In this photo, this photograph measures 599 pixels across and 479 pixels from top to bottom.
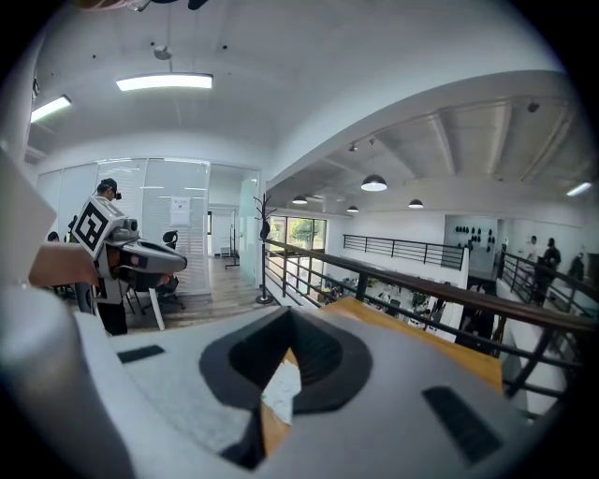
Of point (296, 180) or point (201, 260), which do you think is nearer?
point (201, 260)

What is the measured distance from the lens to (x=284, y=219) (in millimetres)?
6691

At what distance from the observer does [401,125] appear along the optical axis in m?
2.198

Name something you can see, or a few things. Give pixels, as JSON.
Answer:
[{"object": "pack", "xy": [279, 392]}]

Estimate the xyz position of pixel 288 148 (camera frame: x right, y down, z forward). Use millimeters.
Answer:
(-51, -1371, 1949)

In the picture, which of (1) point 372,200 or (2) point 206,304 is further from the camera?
(1) point 372,200

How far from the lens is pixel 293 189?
5725 millimetres

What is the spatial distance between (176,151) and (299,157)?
2.095m

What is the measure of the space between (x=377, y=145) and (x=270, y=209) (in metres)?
4.181

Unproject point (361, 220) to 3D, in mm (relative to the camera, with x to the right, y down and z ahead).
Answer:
(3819, -963, 7260)

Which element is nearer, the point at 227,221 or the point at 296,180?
the point at 227,221

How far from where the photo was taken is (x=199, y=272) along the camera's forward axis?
2239mm

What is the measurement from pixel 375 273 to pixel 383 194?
679.1cm

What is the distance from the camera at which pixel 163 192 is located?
1.764 metres

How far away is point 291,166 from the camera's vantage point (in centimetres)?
190.5

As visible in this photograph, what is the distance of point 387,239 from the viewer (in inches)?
234.84

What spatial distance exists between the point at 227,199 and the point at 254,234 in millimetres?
2736

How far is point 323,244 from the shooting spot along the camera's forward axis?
8.021 m
